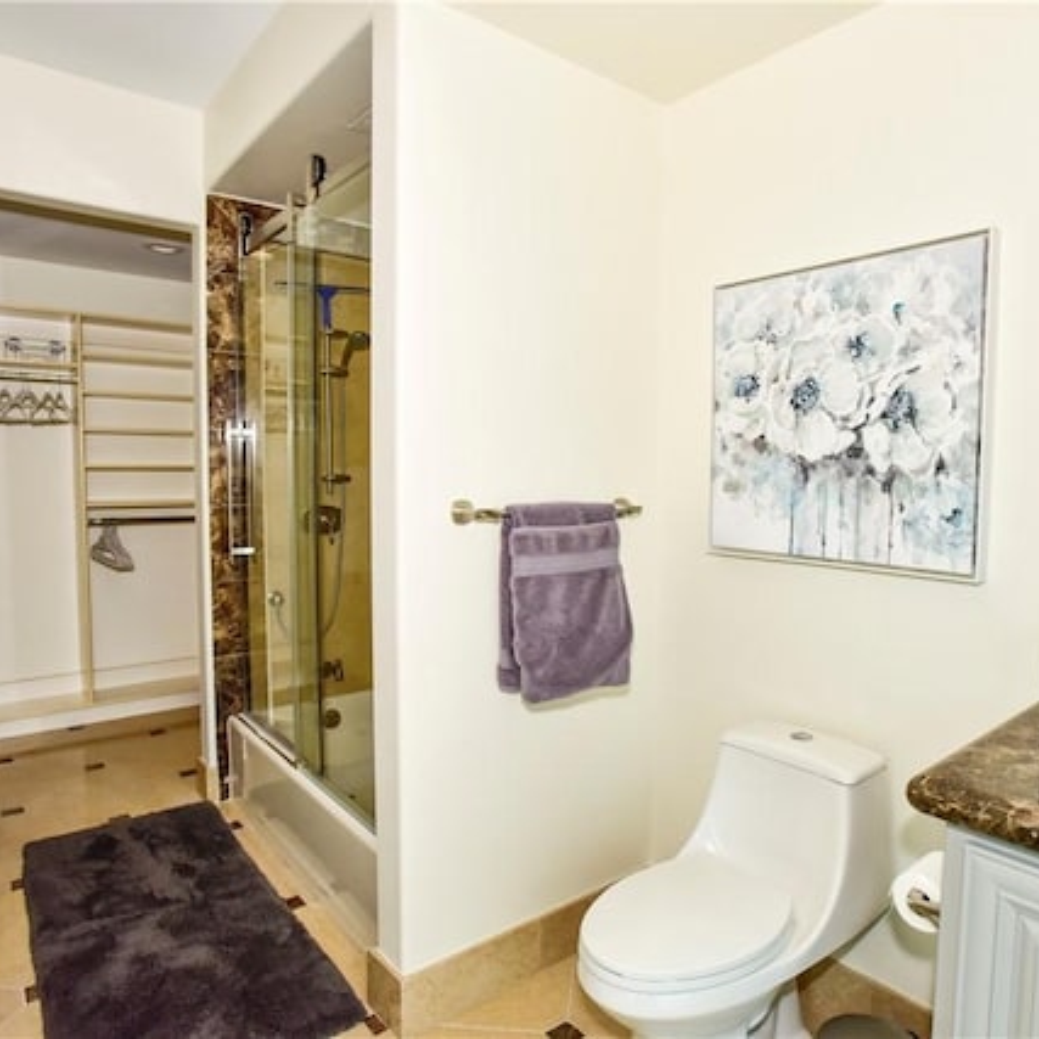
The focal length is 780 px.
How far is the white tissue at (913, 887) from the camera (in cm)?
146.8
